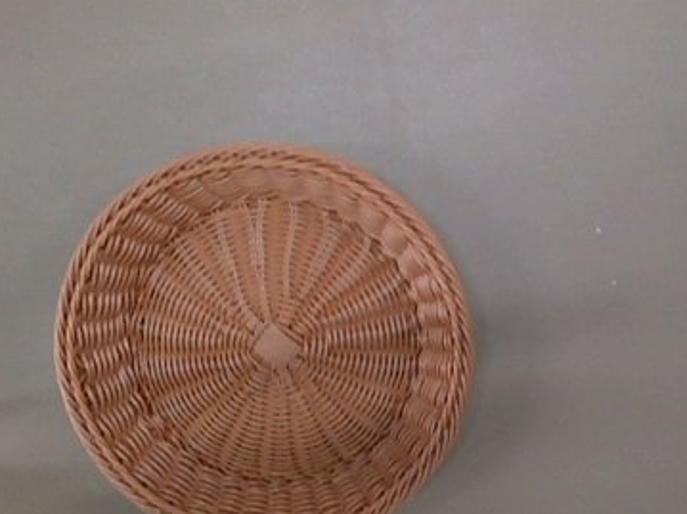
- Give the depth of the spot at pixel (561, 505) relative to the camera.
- The depth is 0.575m.
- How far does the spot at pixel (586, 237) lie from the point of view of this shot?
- It's about 0.553m away.
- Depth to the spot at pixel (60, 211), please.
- Maybe 0.582m.
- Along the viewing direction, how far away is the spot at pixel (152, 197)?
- 0.527m.
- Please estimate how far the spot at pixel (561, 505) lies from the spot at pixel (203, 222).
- approx 0.359m
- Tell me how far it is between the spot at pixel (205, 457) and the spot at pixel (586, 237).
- 0.338m or so.
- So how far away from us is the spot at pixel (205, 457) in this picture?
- About 0.578m from the camera.
